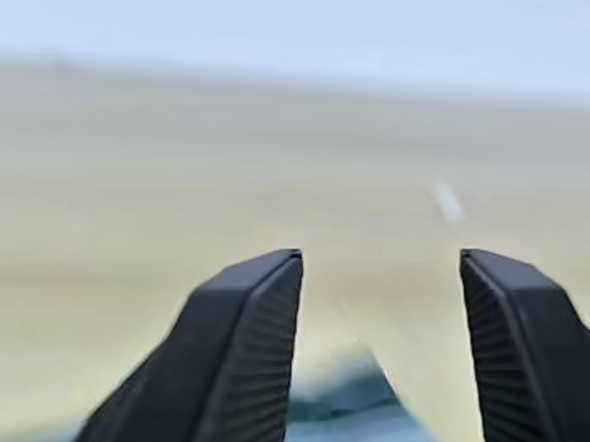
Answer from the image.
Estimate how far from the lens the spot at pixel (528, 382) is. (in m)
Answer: 0.059 meters
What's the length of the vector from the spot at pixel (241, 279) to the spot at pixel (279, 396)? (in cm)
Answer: 2.0 centimeters
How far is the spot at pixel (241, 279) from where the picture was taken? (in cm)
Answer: 8.3 centimeters
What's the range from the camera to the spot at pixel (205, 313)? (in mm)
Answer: 74 millimeters
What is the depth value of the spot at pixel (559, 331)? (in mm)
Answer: 63 millimeters
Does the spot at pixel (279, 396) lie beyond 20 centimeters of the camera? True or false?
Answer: false
